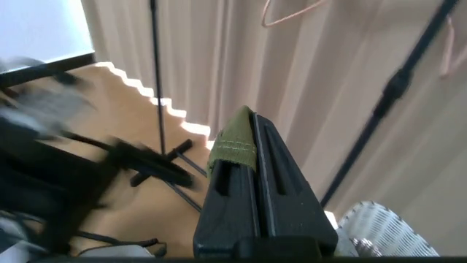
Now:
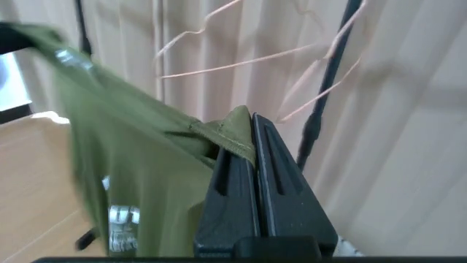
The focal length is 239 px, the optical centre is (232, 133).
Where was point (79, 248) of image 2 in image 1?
[132, 185]
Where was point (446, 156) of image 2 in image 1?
out of view
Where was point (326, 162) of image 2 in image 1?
[395, 130]
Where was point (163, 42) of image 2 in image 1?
out of view
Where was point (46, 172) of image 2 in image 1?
[107, 116]
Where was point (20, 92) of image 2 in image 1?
[85, 40]
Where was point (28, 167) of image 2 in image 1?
[92, 110]
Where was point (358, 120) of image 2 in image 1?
[450, 83]
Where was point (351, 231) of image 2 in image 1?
[408, 209]
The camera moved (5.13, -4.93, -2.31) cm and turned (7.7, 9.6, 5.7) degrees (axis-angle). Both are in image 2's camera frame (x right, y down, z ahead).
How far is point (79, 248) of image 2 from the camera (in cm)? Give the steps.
In image 1: (132, 185)
Lens distortion: small
Corrected for the turn = (132, 185) rotated by (-7.7, -9.6, -5.7) degrees = (83, 240)
Parallax in y = 240 - 248 = -8 px, too small to triangulate
Estimated depth: about 100.0 cm
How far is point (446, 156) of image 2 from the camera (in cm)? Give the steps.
In image 1: out of view, so can't triangulate
Estimated depth: about 67.2 cm
